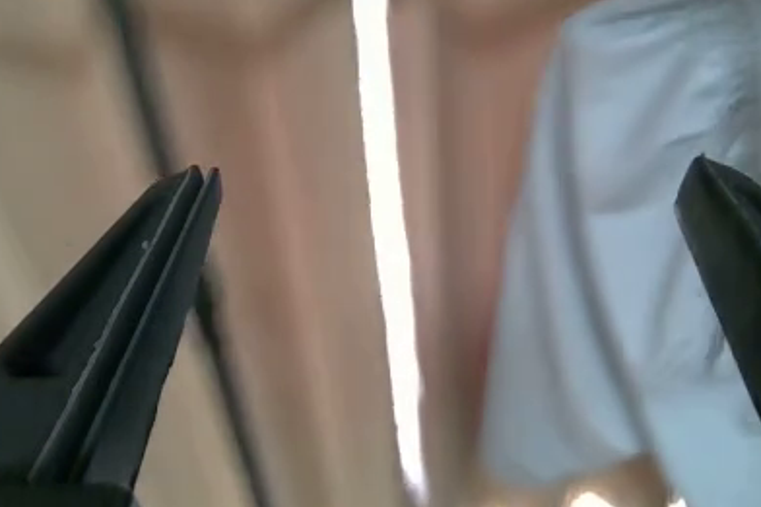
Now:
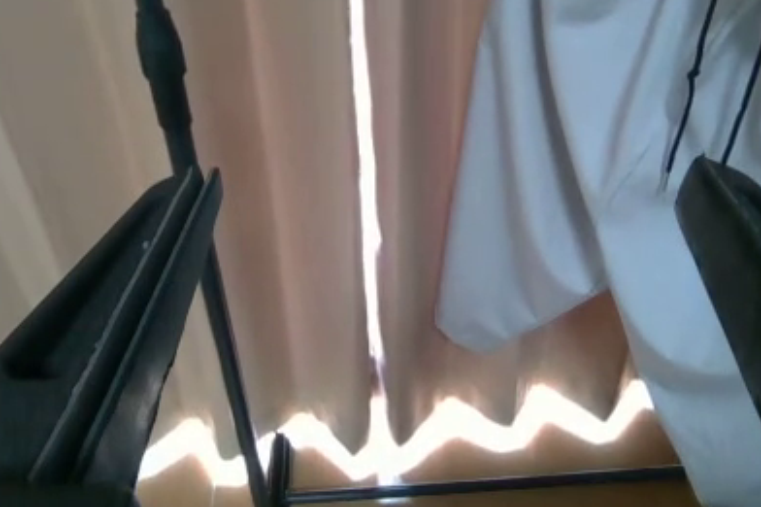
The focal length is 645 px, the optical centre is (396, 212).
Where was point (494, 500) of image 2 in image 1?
out of view
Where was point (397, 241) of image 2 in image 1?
[434, 389]
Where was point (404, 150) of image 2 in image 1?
[439, 309]
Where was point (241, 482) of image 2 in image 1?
out of view
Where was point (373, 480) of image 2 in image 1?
out of view
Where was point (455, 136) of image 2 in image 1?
[489, 288]
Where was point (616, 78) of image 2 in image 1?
[655, 265]
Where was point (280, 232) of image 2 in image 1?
[316, 374]
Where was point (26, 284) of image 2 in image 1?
hidden
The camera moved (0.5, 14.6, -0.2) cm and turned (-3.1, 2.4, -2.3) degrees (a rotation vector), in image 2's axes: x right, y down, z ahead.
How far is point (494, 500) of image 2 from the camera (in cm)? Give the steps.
In image 1: out of view, so can't triangulate
Depth ≈ 107.3 cm
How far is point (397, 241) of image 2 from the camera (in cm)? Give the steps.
In image 1: (434, 389)
Lens distortion: small
Corrected for the turn = (434, 389) rotated by (3.1, -2.4, 2.3) degrees = (400, 353)
Shift in y = 353 - 241 = 112 px
Pixels from centre = 353 - 212 = 141 px
Depth = (focal length * move down - pixels from centre * move ahead) / shift = (645 * 14.6 - 141 * (-0.2)) / 112 = (9417 - (-28.2)) / 112 = 9445.2 / 112 = 84.3 cm
